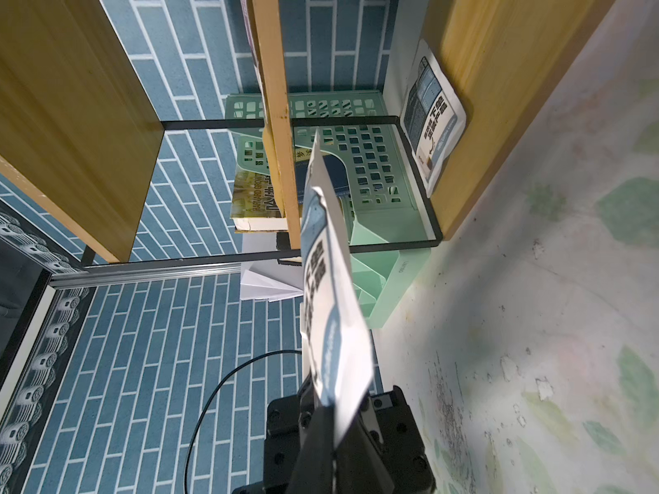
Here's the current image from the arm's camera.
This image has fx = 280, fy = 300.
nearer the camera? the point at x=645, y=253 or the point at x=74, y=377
the point at x=645, y=253
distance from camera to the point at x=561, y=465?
7.3 in
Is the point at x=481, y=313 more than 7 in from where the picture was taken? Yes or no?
yes
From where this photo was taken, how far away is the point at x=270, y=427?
6.9 in
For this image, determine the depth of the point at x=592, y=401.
6.4 in
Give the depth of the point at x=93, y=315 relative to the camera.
31.6 in
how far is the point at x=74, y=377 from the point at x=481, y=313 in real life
38.0 in
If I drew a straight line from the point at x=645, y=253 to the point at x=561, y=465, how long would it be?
5.7 in
